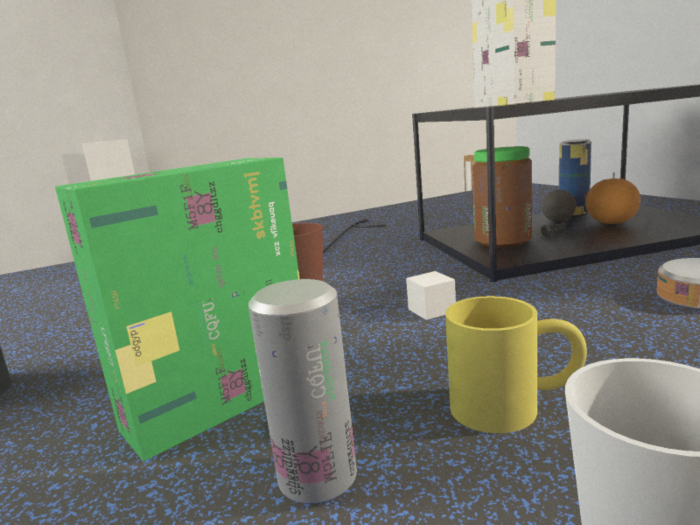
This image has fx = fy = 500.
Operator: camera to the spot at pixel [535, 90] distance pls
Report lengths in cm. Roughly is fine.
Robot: around 64 cm
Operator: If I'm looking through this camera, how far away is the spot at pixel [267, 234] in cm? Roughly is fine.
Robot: around 42 cm
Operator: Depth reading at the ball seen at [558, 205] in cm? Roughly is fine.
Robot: around 86 cm
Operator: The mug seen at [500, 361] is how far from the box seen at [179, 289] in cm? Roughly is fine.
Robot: around 24 cm
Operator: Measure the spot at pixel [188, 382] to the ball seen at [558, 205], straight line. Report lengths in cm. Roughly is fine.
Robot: around 70 cm
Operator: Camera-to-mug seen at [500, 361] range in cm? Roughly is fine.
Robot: around 35 cm
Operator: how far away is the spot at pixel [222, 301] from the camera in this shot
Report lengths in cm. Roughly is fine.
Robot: around 40 cm
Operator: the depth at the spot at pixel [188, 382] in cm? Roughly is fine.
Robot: around 39 cm
